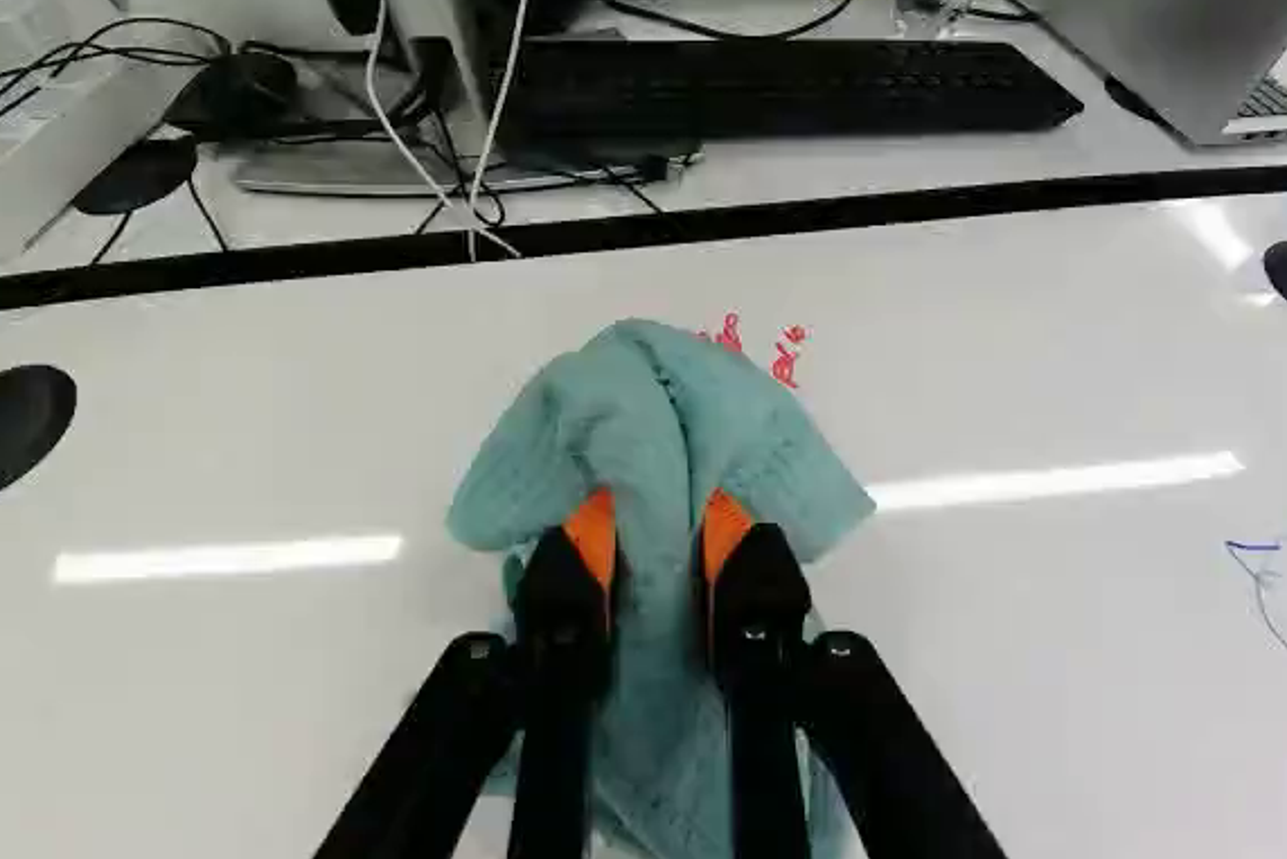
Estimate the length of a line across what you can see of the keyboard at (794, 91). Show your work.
Real span ~ 42.4 cm
Edges: (510, 95), (1064, 89)
Span in the image = sqrt((1064 - 510)**2 + (95 - 89)**2) = 554 px
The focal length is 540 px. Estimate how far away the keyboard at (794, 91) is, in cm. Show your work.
Distance = focal length * real span / span in the image = 540 * 42.4 / 554 = 41.3 cm
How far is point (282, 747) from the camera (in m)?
0.21
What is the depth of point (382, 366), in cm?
30.8
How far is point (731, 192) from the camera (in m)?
0.38
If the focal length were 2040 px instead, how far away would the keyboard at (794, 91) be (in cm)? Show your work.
Distance = focal length * real span / span in the image = 2040 * 42.4 / 554 = 156.1 cm
